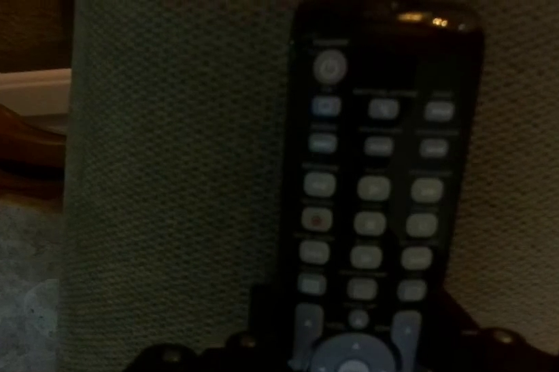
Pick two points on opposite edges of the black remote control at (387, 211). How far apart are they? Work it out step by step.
Real size ≈ 4.7 cm
Endpoints: (281, 204), (454, 216)
Apparent size = √((454 - 281)² + (216 - 204)²) = 173 px
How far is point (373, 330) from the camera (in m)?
0.142
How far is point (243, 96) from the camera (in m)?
0.160
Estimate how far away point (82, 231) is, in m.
0.203
